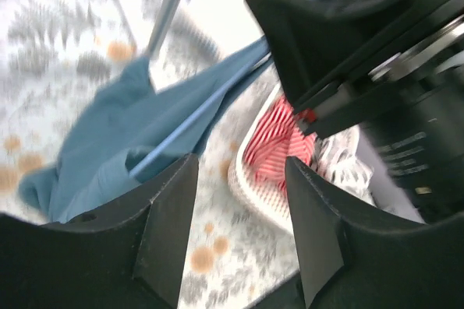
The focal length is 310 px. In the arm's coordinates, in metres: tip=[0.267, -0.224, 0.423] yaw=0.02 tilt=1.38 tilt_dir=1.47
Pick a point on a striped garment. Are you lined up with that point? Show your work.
Striped garment: at (278, 139)
Going straight down, the gripper lands at: (101, 239)
Gap right in the image ≈ 0.267 m
Gap up in the image ≈ 0.190 m
Image right, in the arm's axes = (cos(yaw), sin(yaw)) = (cos(0.02), sin(0.02)) = (1.000, 0.020)
Image up, in the arm's axes = (-sin(yaw), cos(yaw)) = (-0.020, 1.000)
Move = gap right × image right + gap up × image up = 0.267 × (1.000, 0.020) + 0.190 × (-0.020, 1.000) = (0.263, 0.195) m
Target = tip + move = (0.267, -0.224) + (0.263, 0.195) = (0.530, -0.029) m
Distance to move = √(0.263² + 0.195²) = 0.327 m
Lined up (within 0.02 m)? 0.327 ≥ 0.02, so no
